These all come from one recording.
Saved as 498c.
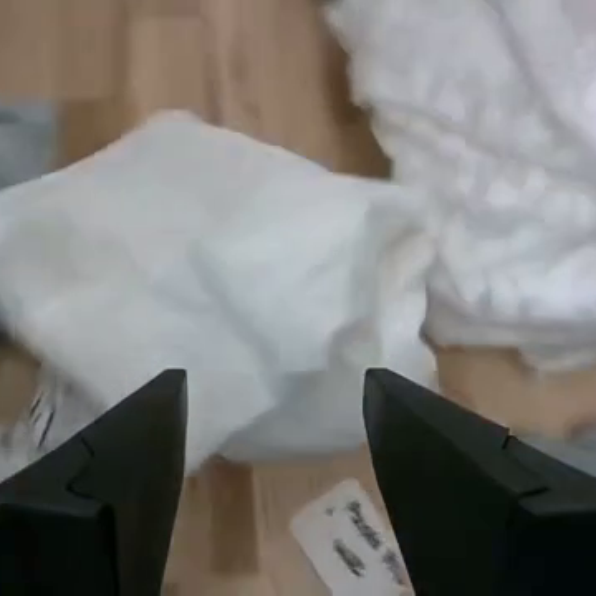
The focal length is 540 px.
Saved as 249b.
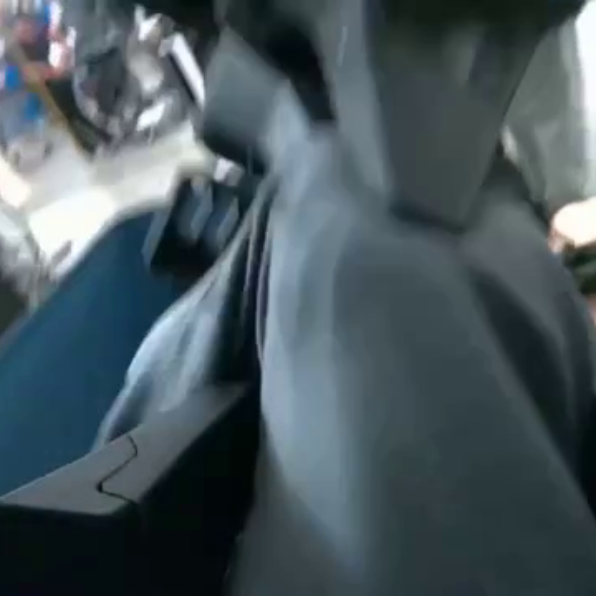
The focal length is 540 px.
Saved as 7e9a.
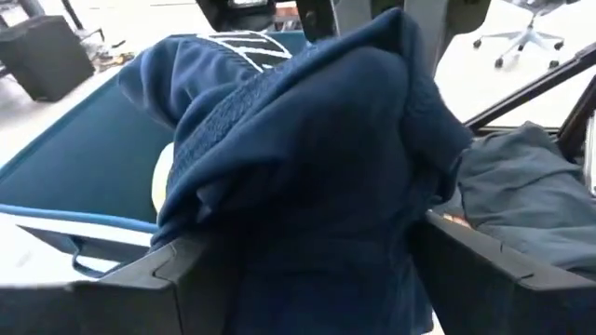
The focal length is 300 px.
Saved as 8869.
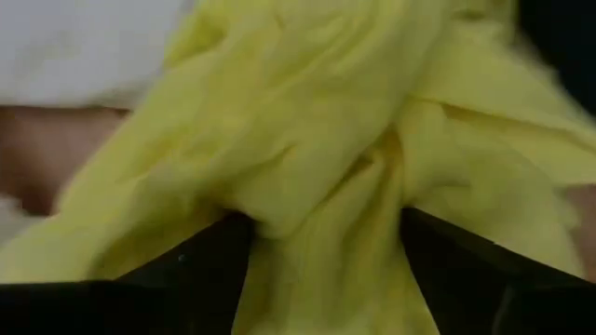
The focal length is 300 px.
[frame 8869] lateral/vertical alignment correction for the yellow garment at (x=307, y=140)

Left 9mm, then up 30mm.

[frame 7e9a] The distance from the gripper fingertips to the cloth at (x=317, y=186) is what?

27mm.

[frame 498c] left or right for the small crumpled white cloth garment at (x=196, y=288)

Left.

